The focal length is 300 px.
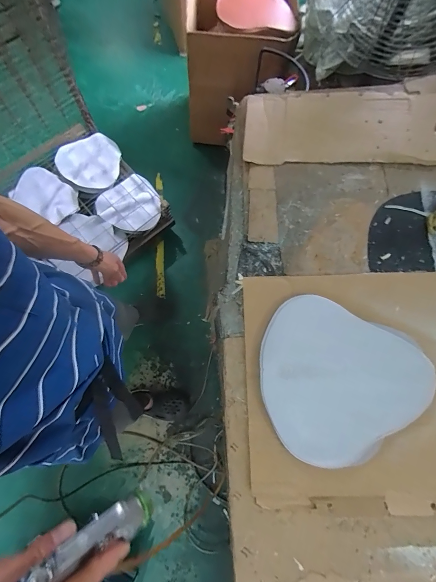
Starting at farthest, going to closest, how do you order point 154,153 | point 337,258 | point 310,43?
1. point 154,153
2. point 310,43
3. point 337,258

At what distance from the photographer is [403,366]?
64.5 cm

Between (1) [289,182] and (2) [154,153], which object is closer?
(1) [289,182]

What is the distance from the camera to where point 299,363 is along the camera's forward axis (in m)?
0.654

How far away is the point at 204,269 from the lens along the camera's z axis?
1.564m

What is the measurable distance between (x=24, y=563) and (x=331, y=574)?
1.997ft

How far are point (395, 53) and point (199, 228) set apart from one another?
1073 mm

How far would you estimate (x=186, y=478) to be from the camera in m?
1.283

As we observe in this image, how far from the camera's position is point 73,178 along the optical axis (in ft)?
4.866

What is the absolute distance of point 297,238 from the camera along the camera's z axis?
2.635 feet

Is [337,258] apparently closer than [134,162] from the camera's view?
Yes

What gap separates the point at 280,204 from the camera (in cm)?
83.4

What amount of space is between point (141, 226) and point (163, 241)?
0.223 metres

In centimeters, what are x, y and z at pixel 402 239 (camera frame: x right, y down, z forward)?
(48.4, -13.3, 77.6)

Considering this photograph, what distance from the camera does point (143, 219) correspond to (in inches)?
56.45

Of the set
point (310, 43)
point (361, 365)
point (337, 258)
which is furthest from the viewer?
point (310, 43)

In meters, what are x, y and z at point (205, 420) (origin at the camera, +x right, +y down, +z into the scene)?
(-0.057, 0.583, 1.333)

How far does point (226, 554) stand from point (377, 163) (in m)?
1.506

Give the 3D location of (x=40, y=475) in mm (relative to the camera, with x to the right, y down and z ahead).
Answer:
(-779, 808, 1300)

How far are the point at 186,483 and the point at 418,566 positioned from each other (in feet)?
3.018

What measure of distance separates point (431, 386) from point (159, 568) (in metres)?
1.287

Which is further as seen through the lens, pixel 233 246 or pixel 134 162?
pixel 134 162

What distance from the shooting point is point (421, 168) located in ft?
2.712
